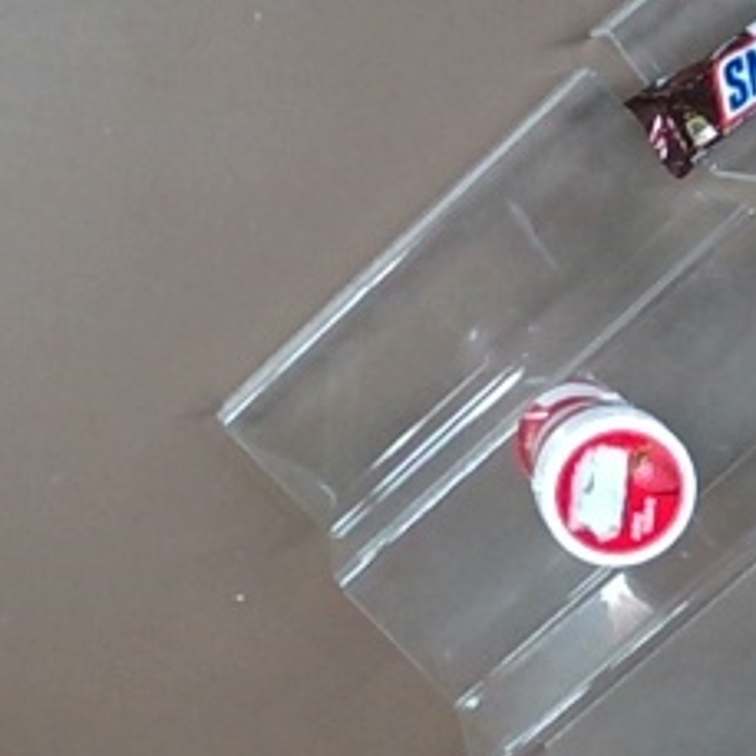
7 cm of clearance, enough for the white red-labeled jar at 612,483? yes
